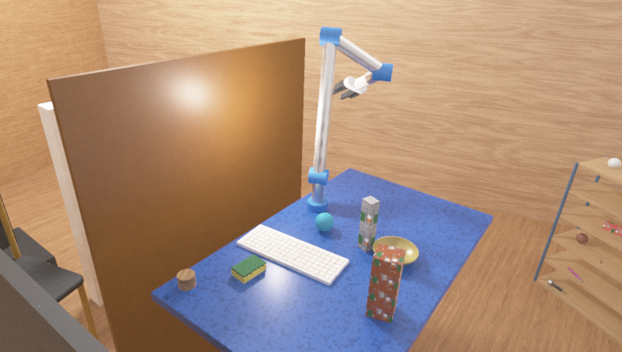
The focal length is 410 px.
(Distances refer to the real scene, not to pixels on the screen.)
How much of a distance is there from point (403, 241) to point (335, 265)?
10.46 inches

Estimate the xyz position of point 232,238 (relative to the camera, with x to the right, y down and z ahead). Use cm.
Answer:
(-35.7, 28.4, 185.9)

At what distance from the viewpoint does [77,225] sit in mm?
2058

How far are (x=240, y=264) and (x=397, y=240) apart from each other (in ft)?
1.743

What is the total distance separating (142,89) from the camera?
1.282m

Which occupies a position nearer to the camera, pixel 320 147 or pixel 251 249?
pixel 251 249

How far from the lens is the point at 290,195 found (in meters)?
2.146

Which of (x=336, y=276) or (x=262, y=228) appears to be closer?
(x=336, y=276)

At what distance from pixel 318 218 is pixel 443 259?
43.7 centimetres

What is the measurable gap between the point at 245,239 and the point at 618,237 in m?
2.042

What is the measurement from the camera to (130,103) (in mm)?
1263

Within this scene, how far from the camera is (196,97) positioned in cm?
146.0

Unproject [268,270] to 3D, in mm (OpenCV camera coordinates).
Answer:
(-133, 292, 1271)

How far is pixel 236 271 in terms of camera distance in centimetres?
121.7

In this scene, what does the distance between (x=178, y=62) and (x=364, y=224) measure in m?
0.813

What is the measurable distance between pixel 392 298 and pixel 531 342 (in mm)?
1582

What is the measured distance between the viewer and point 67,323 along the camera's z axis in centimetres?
43.8

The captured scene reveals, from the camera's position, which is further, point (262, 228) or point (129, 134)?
point (262, 228)

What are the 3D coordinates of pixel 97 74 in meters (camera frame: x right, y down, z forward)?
(-0.602, -0.286, 1.155)

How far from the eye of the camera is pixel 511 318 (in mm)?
2326

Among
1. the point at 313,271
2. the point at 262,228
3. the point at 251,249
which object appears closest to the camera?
the point at 313,271

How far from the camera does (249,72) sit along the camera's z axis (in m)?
1.638

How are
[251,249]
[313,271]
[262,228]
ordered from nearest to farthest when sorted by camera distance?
[313,271]
[251,249]
[262,228]
